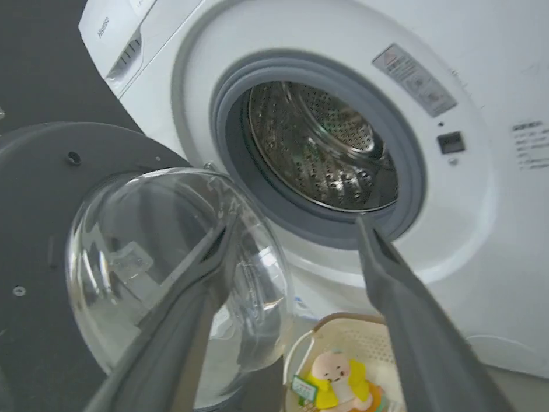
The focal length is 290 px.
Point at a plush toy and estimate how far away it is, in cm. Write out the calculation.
Location: (337, 371)
Opposite edges: (317, 390), (364, 376)
Size in the image = √((364 − 317)² + (390 − 376)²) = 49 px
Real size ≈ 9.3 cm
Depth = focal length × real size ÷ size in the image = 290 × 9.3 ÷ 49 = 55.0 cm
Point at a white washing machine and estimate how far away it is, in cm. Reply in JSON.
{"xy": [381, 108], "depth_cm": 29.1}
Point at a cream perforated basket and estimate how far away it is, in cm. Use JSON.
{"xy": [353, 333], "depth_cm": 61.0}
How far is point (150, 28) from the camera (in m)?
0.360
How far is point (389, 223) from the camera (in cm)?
40.1
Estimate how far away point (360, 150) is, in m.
0.783
